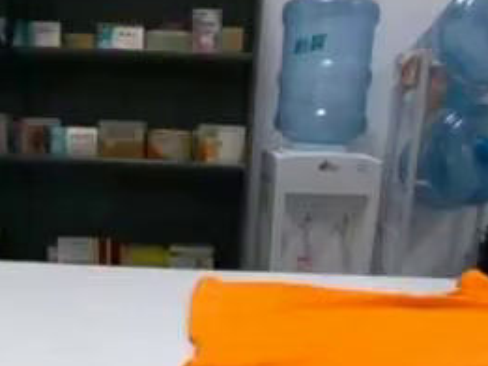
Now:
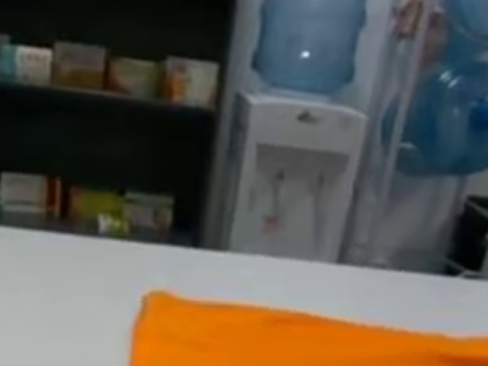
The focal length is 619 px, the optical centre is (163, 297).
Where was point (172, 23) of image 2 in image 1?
[201, 95]
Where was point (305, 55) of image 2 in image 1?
[321, 112]
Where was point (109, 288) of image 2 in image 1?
[174, 299]
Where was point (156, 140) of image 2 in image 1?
[193, 199]
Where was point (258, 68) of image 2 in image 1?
[280, 127]
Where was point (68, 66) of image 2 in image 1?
[112, 140]
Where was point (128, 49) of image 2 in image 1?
[163, 121]
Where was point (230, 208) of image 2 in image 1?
[266, 253]
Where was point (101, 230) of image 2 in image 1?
hidden
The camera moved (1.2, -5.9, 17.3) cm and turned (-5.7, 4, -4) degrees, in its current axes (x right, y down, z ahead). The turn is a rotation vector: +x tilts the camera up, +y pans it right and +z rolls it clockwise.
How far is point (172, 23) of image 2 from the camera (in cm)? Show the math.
Match in image 1: (201, 95)
Lens distortion: small
With the camera's turn undone = (201, 95) rotated by (5.7, -4, 4) degrees = (175, 27)
Parallax in y = 27 − 23 = 4 px, too small to triangulate
Depth by eye ≈ 178.6 cm
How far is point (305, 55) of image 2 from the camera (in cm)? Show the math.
Match in image 1: (321, 112)
Lens distortion: small
With the camera's turn undone = (321, 112) rotated by (5.7, -4, 4) degrees = (295, 57)
Parallax in x = 295 − 305 = -10 px
Pixels from centre = 295 − 163 = 132 px
Depth = (focal length × move right − pixels from centre × move ahead) ÷ parallax = (619 × 1.2 − 132 × 17.3) ÷ (-10) = (742.8 − 2283.6) ÷ (-10) = -1540.8 ÷ (-10) = 154.1 cm
